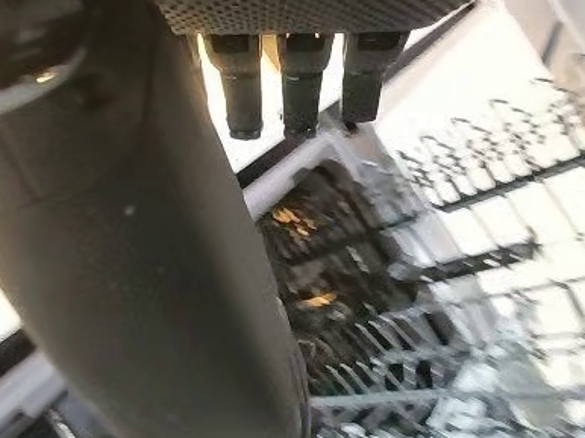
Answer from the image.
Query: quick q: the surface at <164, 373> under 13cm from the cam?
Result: Yes.
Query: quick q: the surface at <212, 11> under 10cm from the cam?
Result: Yes.
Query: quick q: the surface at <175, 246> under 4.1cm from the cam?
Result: No.
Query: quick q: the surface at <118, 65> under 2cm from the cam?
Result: No.
